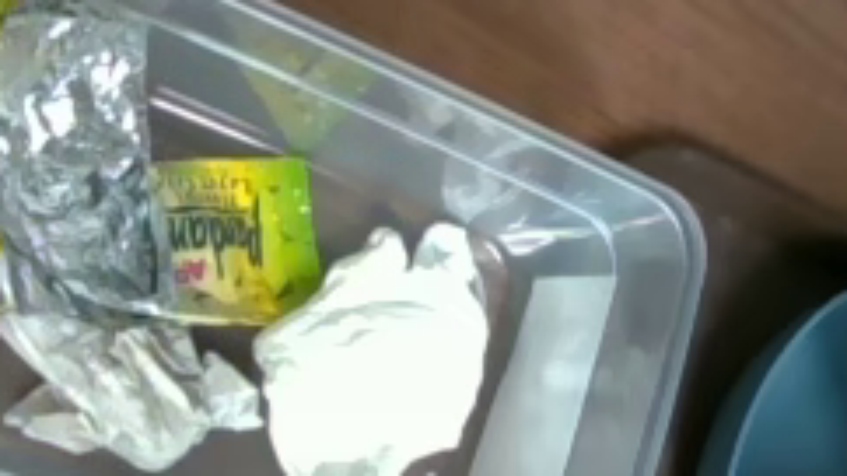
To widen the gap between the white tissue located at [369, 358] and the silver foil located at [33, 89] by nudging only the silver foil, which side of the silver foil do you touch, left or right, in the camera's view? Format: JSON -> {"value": "right"}
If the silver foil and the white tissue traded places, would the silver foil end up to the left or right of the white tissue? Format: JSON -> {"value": "right"}
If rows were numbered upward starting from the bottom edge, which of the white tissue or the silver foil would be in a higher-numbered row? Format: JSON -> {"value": "the silver foil"}
